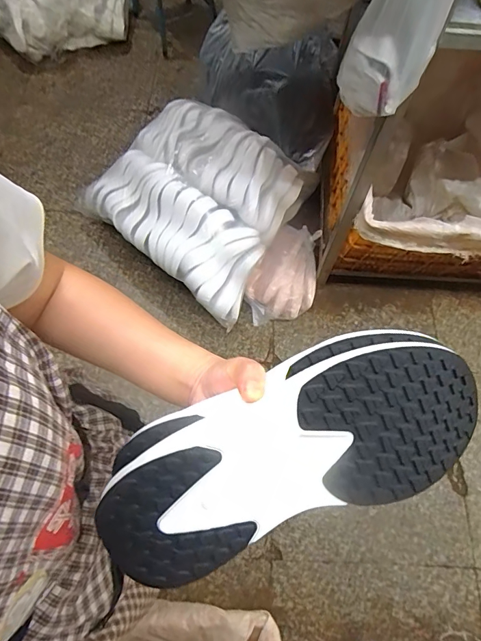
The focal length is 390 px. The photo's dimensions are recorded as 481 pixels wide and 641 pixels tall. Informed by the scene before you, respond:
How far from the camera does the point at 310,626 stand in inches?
43.97

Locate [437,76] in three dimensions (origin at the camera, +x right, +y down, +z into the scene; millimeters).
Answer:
(651, -805, 1303)

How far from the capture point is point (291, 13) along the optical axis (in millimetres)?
771

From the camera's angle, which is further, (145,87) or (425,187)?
(145,87)

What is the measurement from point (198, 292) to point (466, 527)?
1.128 meters

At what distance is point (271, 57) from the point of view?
1373 millimetres

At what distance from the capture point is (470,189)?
1202 mm

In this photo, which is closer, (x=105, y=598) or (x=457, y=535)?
(x=105, y=598)

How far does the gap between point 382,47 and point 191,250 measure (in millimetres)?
761

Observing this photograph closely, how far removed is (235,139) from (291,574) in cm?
141.0

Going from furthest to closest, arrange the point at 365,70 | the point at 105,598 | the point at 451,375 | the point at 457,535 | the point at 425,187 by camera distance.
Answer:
the point at 425,187, the point at 457,535, the point at 365,70, the point at 105,598, the point at 451,375

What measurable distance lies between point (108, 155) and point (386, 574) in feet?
6.446

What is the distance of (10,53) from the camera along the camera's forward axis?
85.23 inches

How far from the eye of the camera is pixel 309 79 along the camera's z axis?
4.639 ft

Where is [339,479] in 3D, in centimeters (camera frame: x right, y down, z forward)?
(6.7, 10.7, 26.4)

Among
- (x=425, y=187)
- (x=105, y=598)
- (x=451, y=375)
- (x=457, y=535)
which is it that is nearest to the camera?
(x=451, y=375)

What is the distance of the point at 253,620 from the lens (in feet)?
2.355

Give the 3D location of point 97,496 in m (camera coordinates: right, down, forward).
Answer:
(-0.143, 0.176, 0.393)

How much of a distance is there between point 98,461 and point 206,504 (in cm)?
21.1

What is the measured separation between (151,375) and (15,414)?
0.157 m

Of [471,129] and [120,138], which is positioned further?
[120,138]

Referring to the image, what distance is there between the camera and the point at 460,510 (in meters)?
1.246

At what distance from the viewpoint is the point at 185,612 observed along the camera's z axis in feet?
2.380
